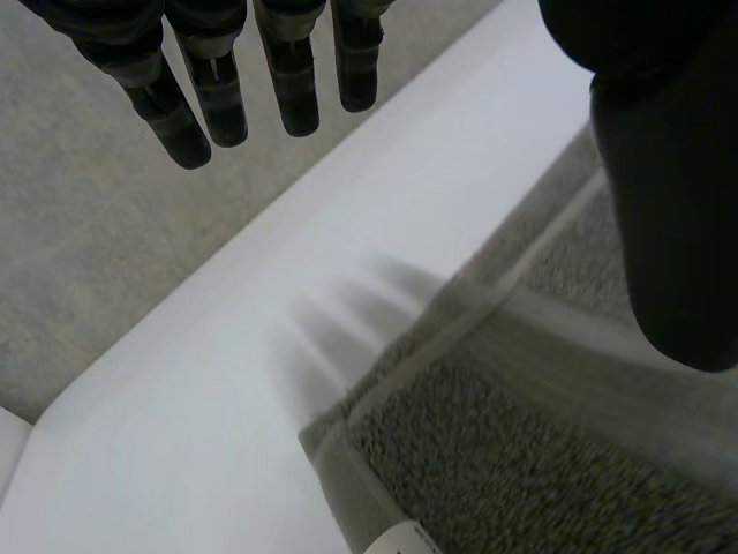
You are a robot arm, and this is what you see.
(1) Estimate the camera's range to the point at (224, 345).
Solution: 33.6 centimetres
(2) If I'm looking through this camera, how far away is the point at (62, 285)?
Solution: 50.4 centimetres
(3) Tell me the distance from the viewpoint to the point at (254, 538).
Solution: 18.0 centimetres
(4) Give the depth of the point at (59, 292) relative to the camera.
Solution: 50.4 centimetres
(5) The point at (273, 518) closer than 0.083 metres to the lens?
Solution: no
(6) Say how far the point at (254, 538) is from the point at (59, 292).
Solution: 45.2 centimetres
